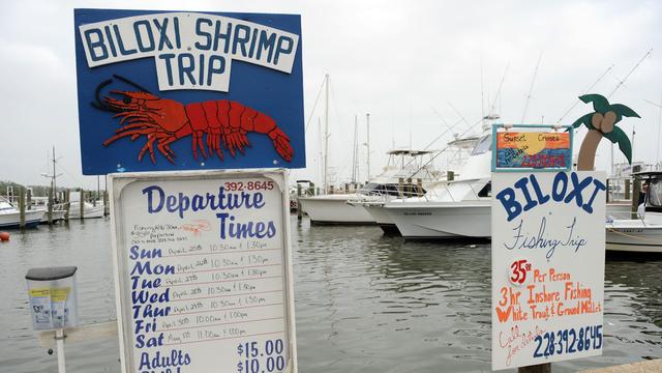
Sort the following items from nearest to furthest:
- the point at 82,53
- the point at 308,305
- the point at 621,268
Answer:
the point at 82,53, the point at 308,305, the point at 621,268

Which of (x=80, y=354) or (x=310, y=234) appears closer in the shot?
(x=80, y=354)

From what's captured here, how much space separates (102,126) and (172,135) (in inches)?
14.4

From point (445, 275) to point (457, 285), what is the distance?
126cm

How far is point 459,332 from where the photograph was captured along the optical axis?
688 cm

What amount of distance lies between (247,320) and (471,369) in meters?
3.85

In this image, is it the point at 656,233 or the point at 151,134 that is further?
the point at 656,233

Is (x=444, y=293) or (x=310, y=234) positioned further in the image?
(x=310, y=234)

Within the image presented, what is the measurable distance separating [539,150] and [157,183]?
8.26 ft

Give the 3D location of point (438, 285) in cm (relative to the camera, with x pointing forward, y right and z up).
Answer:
(1032, 246, -227)

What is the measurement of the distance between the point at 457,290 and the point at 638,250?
692 cm

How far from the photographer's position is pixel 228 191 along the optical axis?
2.71 metres

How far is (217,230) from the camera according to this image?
8.80 ft

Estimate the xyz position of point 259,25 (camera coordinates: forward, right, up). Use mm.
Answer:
(2689, -431, 964)

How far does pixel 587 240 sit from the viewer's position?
3213mm

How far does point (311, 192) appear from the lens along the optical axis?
143ft

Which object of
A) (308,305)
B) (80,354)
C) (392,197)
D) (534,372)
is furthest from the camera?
(392,197)

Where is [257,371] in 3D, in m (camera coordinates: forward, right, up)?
(2.73, -0.45, -1.12)

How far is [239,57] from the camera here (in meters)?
2.68

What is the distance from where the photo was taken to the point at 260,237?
275cm

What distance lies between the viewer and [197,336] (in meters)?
2.66

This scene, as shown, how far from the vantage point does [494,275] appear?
3.02 m

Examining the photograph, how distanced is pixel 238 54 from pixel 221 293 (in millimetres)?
1431
